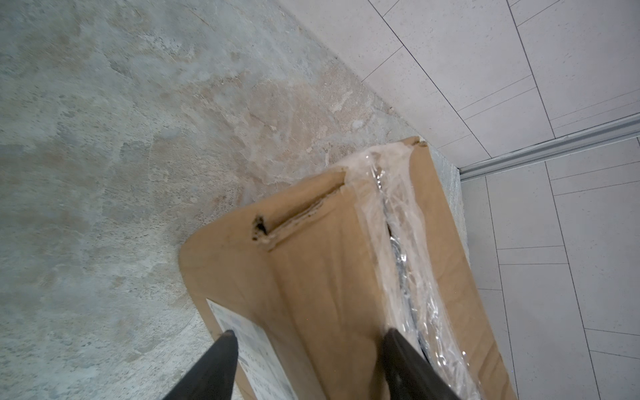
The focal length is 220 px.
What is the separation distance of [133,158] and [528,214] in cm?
79.4

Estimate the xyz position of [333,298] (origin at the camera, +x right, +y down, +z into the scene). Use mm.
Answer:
(8, 27, 74)

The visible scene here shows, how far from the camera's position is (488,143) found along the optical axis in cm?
57.5

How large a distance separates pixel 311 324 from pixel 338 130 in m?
0.31

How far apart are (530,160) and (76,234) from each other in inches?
33.46

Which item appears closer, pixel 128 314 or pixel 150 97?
pixel 128 314

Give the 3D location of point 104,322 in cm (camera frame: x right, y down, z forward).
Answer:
(-13.8, 6.9, 15.1)

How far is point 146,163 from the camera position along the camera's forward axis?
0.18m

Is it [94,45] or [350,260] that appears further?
[94,45]

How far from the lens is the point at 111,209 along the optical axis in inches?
6.42

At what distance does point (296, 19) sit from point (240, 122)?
0.21 meters

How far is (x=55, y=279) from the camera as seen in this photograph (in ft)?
0.46

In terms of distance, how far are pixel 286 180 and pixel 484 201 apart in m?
0.66

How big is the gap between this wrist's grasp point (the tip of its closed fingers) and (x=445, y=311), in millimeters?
79

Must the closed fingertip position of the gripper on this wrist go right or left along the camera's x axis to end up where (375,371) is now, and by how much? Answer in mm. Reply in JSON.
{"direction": "right", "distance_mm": 25}

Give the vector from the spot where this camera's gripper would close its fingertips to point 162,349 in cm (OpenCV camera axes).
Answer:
(-10.9, 4.4, 7.3)

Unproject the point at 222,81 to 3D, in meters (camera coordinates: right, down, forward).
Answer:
(-0.092, -0.130, 0.235)

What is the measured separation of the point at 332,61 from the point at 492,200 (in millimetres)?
584

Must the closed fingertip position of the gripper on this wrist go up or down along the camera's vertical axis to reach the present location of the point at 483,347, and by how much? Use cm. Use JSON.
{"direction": "down", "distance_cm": 2.7}

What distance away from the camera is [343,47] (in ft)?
1.26

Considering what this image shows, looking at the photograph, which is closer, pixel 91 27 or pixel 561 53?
pixel 91 27

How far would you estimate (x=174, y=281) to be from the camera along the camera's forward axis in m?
0.18

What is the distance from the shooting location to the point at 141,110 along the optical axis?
0.19m

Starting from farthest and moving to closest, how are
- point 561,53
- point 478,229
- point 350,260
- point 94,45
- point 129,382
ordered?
point 478,229, point 561,53, point 94,45, point 129,382, point 350,260

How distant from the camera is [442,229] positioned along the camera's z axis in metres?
0.13

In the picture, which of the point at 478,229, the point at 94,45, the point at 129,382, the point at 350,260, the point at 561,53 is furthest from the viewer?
the point at 478,229

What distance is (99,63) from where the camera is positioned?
0.17m
